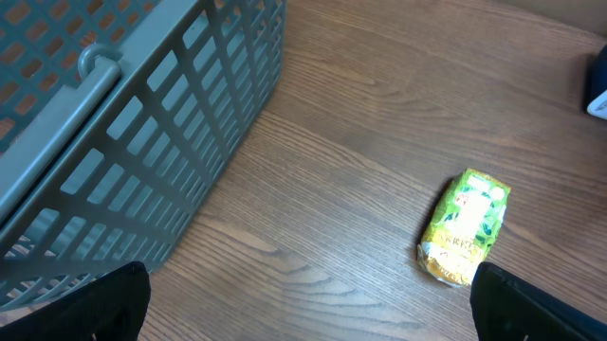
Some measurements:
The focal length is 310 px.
[request] how far left-right is the green packet located at (x=460, y=235) relative to the hand
Answer in centimeters.
[reply] right: 17.5
[request] Determine if the end effector, advanced 10 cm along its pointing direction, would still be short of the green packet located at (x=460, y=235). Yes or no?
[reply] yes
